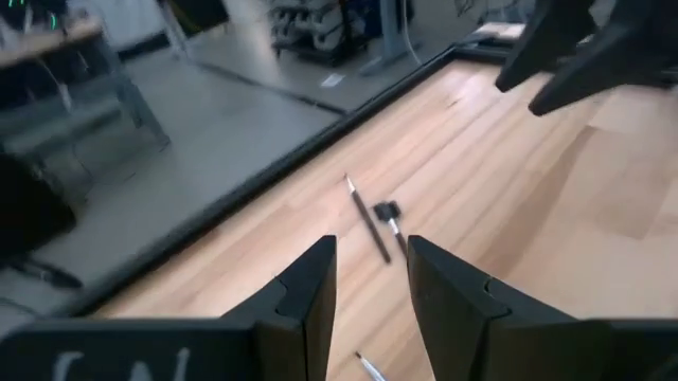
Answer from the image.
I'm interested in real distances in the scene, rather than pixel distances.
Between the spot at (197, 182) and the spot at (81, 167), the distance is 3.8 ft.
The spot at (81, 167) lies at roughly 8.2 ft from the camera.
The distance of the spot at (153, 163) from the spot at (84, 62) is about 2.3 ft.
